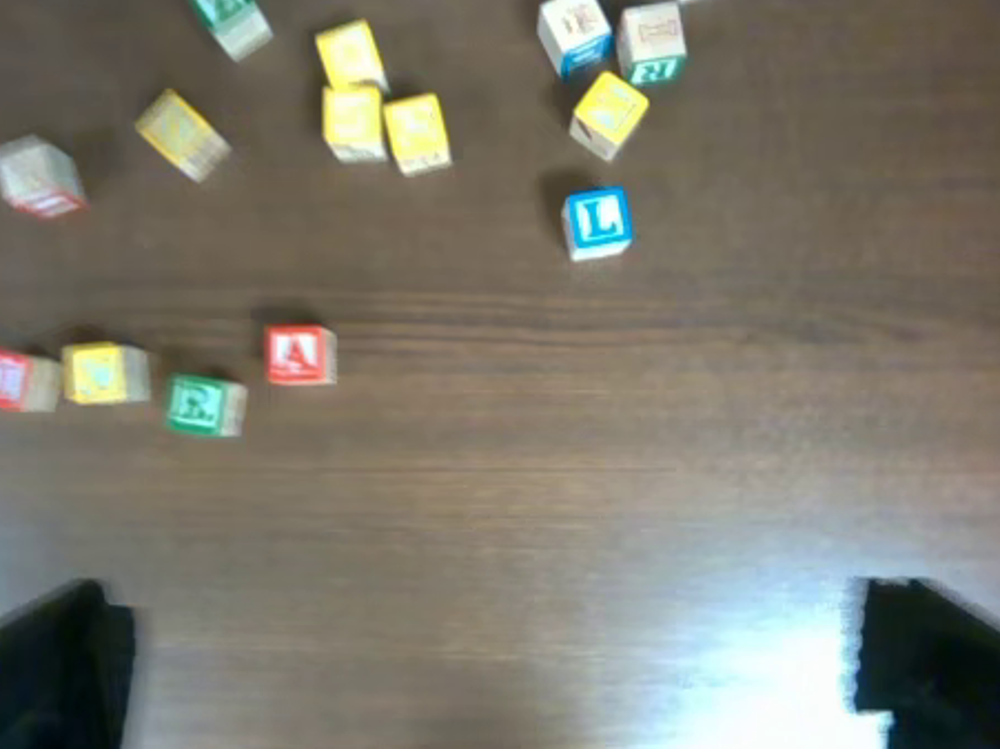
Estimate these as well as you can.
Question: Shift the hand to face the pale neighbour block seen at (411, 116): how much over and up or down? Answer in cm.
Answer: left 2.8 centimetres and up 2.9 centimetres

Question: Which way, and how far, should the hand shift sideways to be centered on the cube seen at (575, 29)? Answer in cm.
Answer: right 6.3 centimetres

Question: How far forward until the jaws are level with the pale neighbour block seen at (411, 116)? Answer in cm.
Answer: 34.9 centimetres

